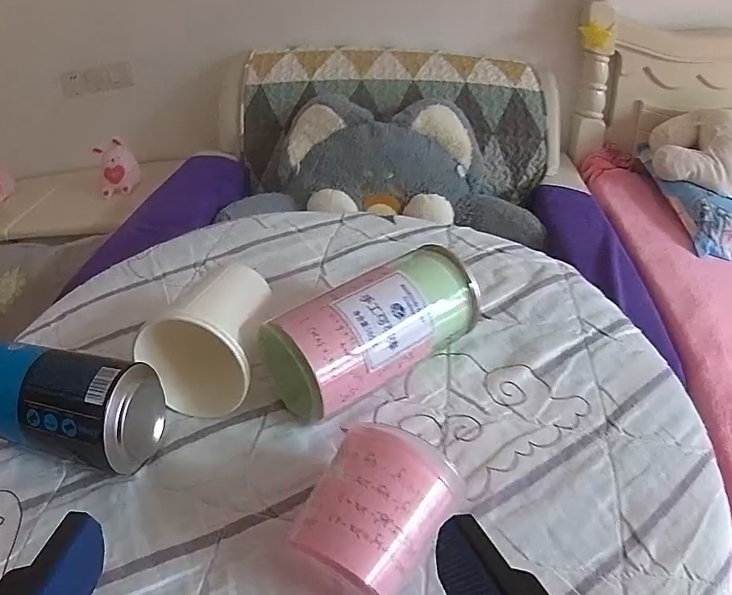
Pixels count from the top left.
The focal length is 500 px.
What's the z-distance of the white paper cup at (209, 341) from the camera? It's about 27.1 cm away.
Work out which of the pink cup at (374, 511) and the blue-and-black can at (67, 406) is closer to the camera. Going with the pink cup.
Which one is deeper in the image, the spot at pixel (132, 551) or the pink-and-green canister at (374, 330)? The pink-and-green canister at (374, 330) is the farther one.
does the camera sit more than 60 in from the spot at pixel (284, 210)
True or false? False.
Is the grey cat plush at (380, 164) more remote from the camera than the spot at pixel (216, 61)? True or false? False.
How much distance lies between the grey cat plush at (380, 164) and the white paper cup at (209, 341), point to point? Close to 73.3 cm.
